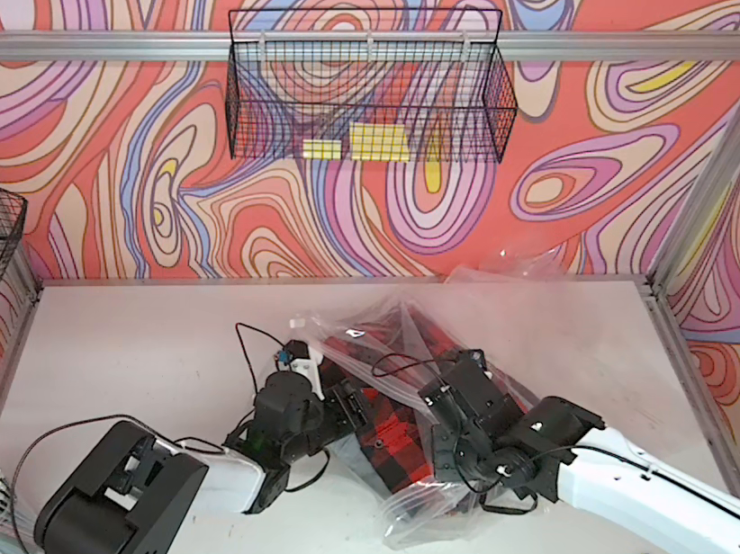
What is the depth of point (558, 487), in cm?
56.2
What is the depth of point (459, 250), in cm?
122.3
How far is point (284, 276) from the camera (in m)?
1.263
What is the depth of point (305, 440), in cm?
83.0
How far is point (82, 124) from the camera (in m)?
1.027
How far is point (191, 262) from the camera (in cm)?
123.7
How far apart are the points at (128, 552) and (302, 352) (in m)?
0.438
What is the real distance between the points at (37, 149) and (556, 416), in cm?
89.6
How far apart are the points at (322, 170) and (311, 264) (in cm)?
20.0
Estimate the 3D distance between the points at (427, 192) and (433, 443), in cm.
54.3
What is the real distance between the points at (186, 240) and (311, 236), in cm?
22.6
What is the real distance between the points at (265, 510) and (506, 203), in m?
0.707
